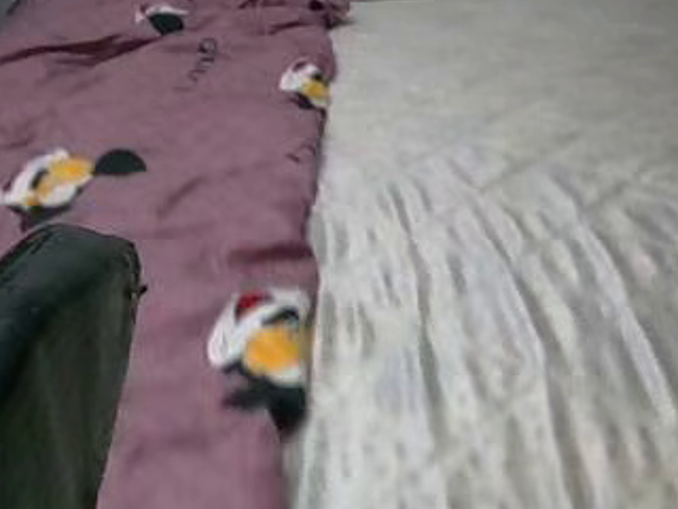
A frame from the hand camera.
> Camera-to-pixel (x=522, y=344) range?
22.1 inches
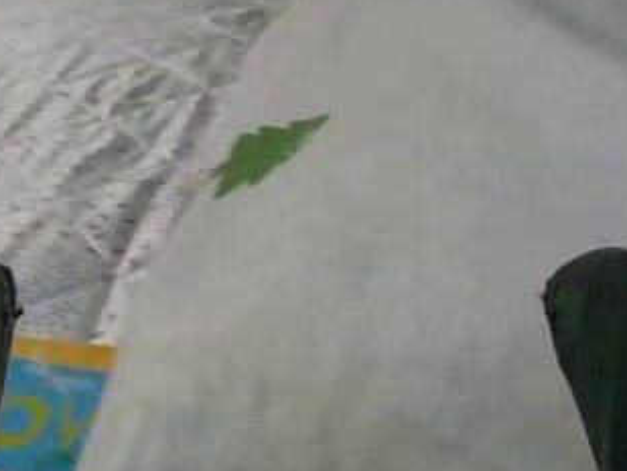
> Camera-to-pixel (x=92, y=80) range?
28.1 inches
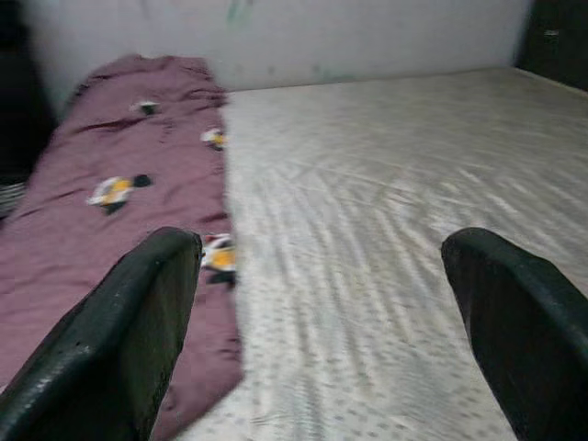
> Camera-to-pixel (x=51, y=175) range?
34.3 inches
